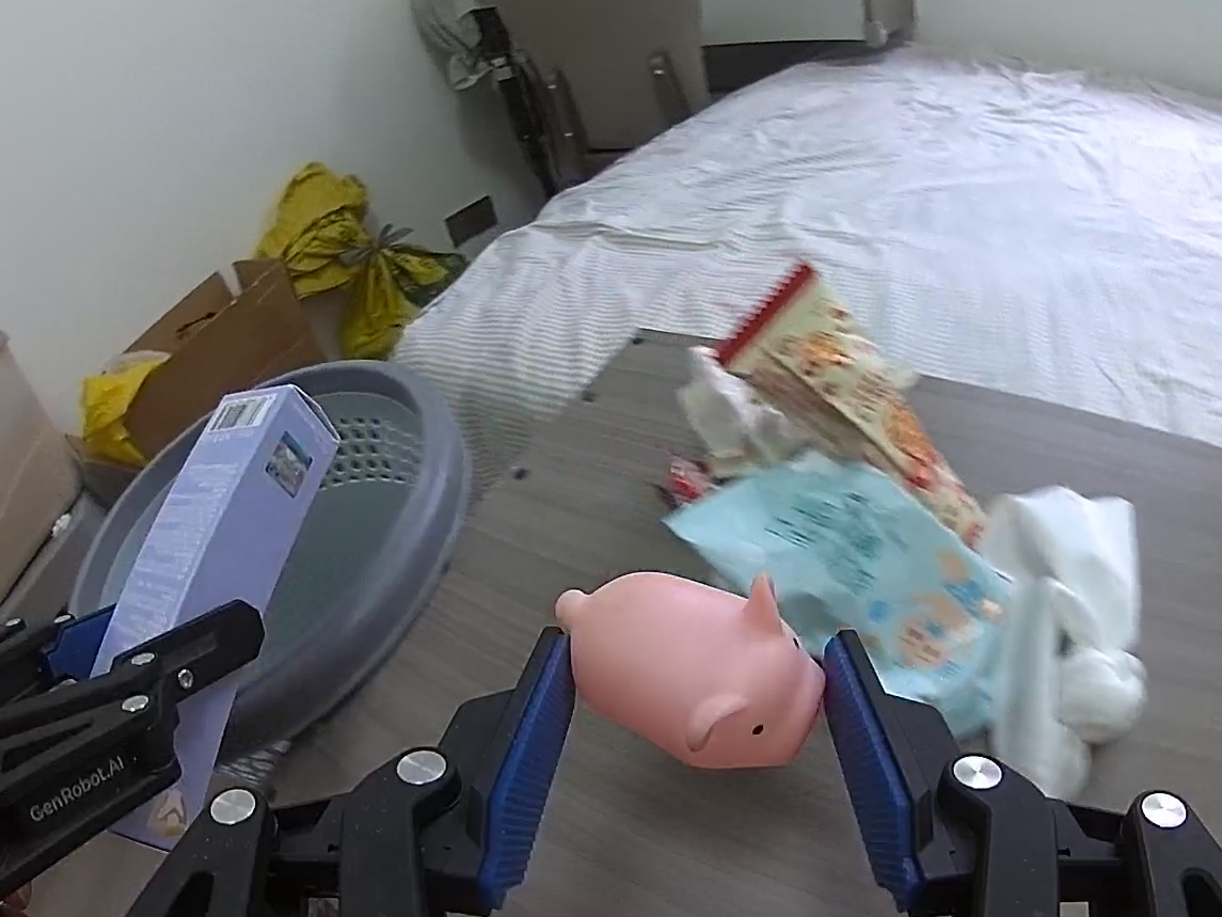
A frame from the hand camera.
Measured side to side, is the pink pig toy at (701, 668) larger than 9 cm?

no

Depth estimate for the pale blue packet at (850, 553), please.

The pale blue packet at (850, 553) is at a depth of 17.6 cm.

